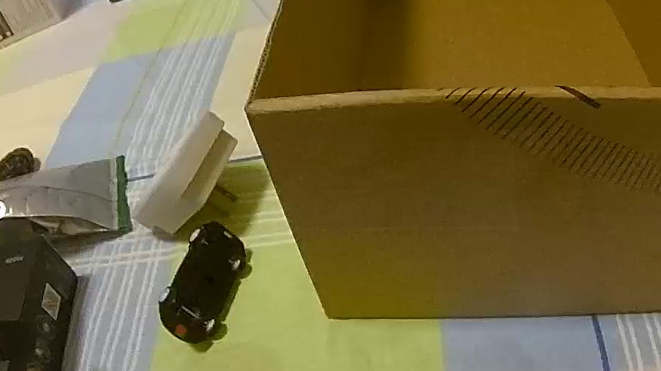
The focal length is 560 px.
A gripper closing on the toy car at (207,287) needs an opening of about 0.034 m.
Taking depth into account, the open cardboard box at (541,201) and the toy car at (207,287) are 0.168 m apart.
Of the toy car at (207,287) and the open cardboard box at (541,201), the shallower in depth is the open cardboard box.
